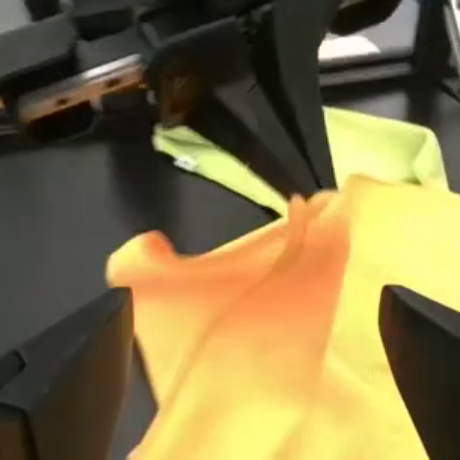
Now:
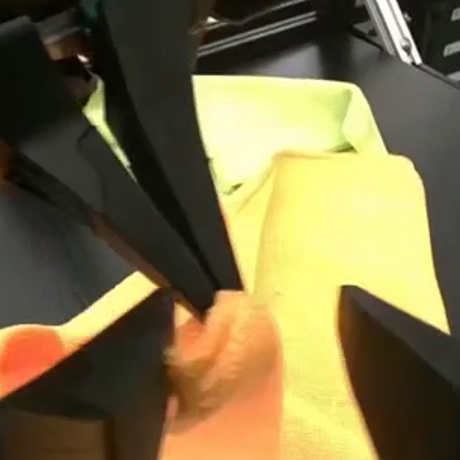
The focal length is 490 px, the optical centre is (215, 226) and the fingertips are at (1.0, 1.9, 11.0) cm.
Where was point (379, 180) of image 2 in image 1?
[435, 210]
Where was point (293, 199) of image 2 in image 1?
[360, 213]
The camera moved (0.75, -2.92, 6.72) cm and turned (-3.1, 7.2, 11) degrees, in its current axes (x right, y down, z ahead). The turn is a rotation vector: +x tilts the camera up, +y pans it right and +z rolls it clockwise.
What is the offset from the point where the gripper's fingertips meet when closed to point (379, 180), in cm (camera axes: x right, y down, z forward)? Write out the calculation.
In image 1: (435, 210)
Lens distortion: small
Corrected for the turn = (435, 210) rotated by (3.1, -7.2, -11) degrees = (357, 151)
Disparity in y = 151 − 180 = -29 px
Pixels from centre = 151 − 226 = -75 px
Depth = (focal length × move down − pixels from centre × move ahead) ÷ disparity = (490 × (-2.92) − (-75) × 6.72) ÷ (-29) = (-1430.8 − (-504)) ÷ (-29) = -926.8 ÷ (-29) = 32.0 cm
Right of the camera = (x − centre x) × depth ÷ focal length = (379 − 215) × 32.0 ÷ 490 = 10.7 cm
Down from the camera = (y − centre y) × depth ÷ focal length = (180 − 226) × 32.0 ÷ 490 = -3.0 cm
Offset = (right, down, depth) − fingertips = (10.7, -3.0, 32.0) − (1.0, 1.9, 11.0) = (9.7, -4.9, 21.0) cm
Would closing now pinch that exact spot? no
